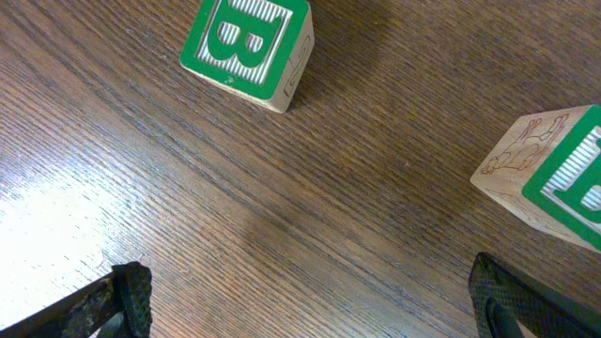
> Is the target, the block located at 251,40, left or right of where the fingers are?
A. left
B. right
A. left
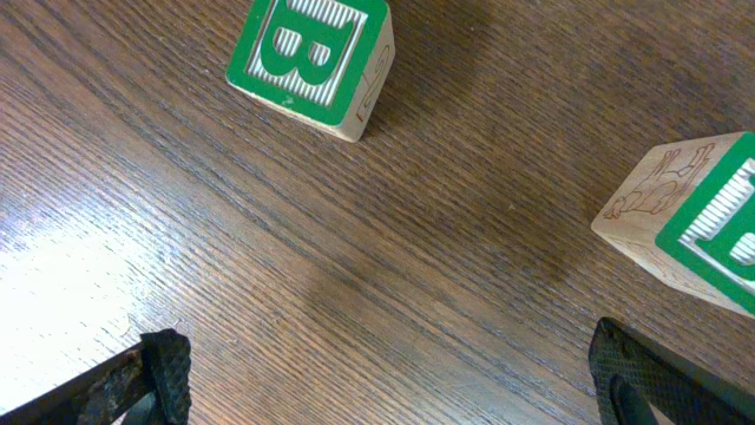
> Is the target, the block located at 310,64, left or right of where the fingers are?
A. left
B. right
A. left
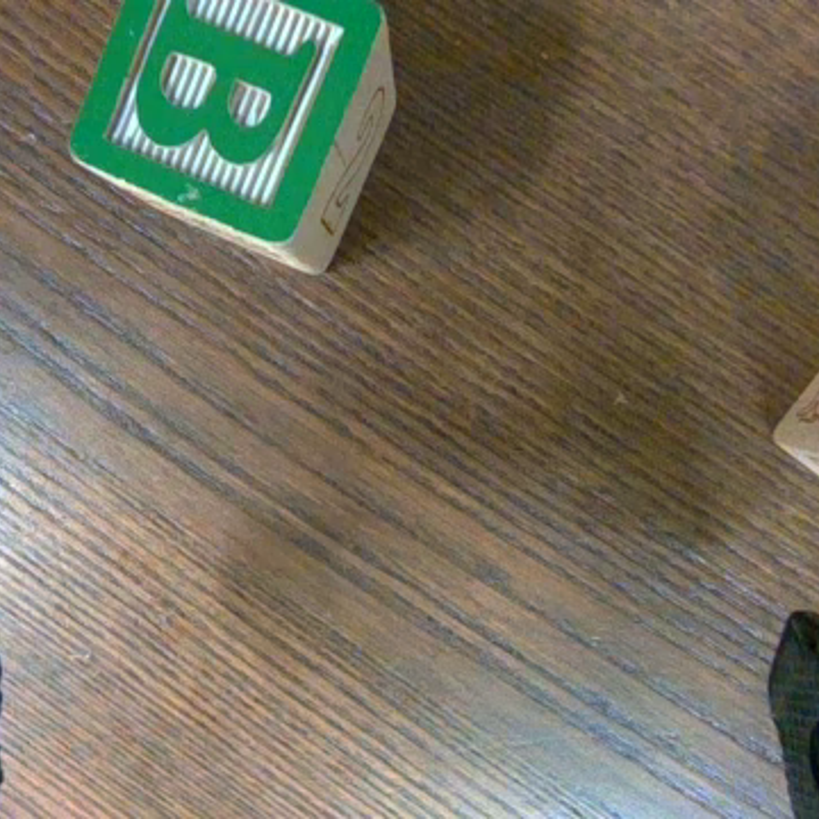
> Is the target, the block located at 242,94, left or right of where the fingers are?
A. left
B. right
A. left
